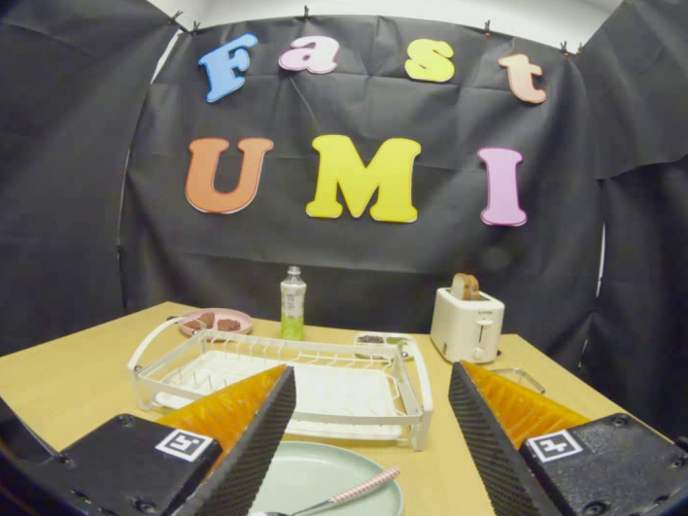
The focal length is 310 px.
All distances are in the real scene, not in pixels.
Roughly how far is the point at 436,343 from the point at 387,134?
2.402 feet

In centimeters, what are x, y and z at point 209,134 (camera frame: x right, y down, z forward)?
(-48.6, -48.4, 94.6)

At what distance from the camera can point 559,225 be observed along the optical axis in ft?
2.822

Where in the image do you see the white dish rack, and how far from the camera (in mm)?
[340,378], 523 mm

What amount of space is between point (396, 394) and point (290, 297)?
351mm

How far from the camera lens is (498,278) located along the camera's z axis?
0.894 meters

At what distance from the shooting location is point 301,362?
22.80 inches

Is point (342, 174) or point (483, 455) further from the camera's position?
point (342, 174)

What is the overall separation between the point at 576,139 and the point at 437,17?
81.5cm

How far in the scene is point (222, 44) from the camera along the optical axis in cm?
91.4

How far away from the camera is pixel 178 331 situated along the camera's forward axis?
68.1 cm

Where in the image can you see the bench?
(68, 383)

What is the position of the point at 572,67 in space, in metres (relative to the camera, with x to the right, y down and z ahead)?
(0.940, -0.926, 0.794)

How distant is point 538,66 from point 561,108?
24.5 cm

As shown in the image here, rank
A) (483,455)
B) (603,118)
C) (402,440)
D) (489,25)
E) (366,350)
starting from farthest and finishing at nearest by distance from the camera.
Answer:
(489,25)
(603,118)
(366,350)
(402,440)
(483,455)

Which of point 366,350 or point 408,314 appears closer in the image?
point 366,350

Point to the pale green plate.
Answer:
(330, 489)

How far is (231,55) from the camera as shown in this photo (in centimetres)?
92.1

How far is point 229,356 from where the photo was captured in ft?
1.861

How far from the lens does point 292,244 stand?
37.50 inches
